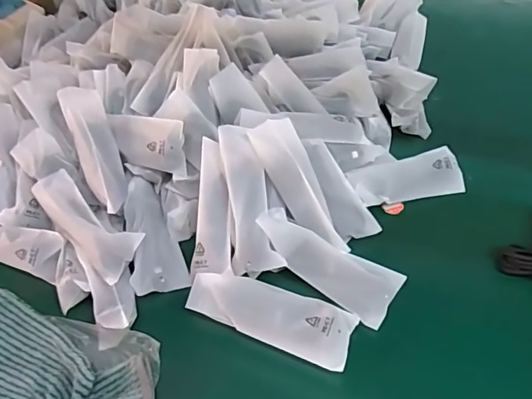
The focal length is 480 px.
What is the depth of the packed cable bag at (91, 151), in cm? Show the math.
Endpoints: (74, 87), (118, 213)
Actual span ≈ 15.1 cm
Apparent span = sqrt((118 - 74)^2 + (213 - 87)^2) = 133 px
Depth = focal length * actual span / apparent span = 480 * 15.1 / 133 = 54.5 cm
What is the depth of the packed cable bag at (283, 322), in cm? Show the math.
Endpoints: (193, 280), (348, 346)
Actual span ≈ 15.8 cm
Apparent span = sqrt((348 - 193)^2 + (346 - 280)^2) = 168 px
Depth = focal length * actual span / apparent span = 480 * 15.8 / 168 = 45.1 cm
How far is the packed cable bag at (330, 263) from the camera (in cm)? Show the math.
Endpoints: (256, 220), (394, 296)
Actual span ≈ 15.8 cm
Apparent span = sqrt((394 - 256)^2 + (296 - 220)^2) = 158 px
Depth = focal length * actual span / apparent span = 480 * 15.8 / 158 = 48.0 cm
